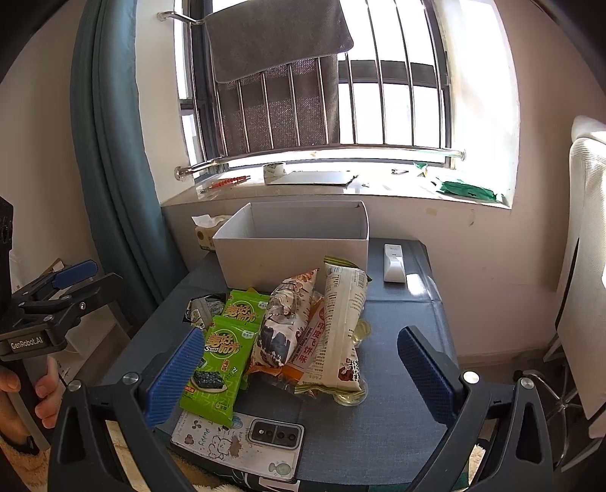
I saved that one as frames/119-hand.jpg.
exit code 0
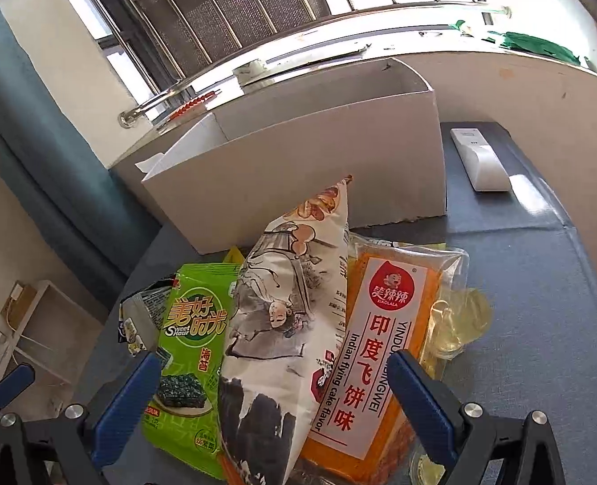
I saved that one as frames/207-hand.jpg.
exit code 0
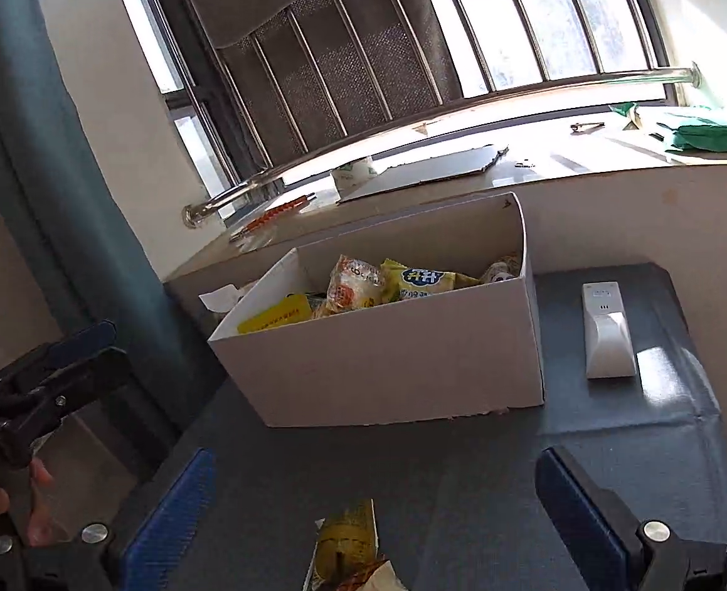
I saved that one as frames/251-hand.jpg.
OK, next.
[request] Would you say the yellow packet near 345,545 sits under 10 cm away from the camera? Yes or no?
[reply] no
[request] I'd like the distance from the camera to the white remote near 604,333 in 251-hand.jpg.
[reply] Close to 28.7 cm.
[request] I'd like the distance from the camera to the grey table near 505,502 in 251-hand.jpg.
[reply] Roughly 22.3 cm.
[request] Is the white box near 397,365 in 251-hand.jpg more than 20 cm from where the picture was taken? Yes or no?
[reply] yes
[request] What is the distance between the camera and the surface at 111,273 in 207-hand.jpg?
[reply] Depth: 67.0 cm.
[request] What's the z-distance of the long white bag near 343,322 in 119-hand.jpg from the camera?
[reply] The long white bag near 343,322 in 119-hand.jpg sits about 25.5 cm away.
